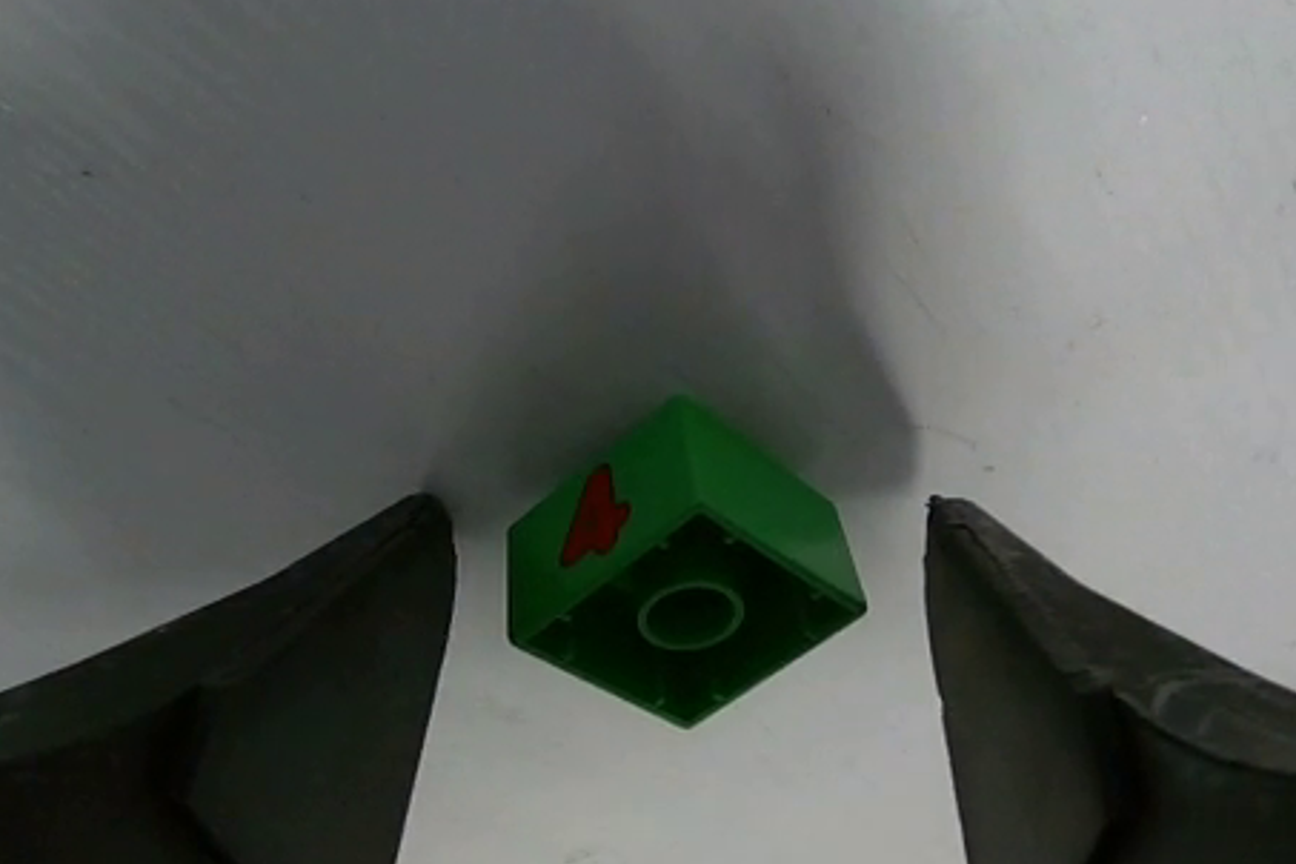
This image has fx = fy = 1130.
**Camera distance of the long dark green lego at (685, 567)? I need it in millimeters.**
Around 133 millimeters.

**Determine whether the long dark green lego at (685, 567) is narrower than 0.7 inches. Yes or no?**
No

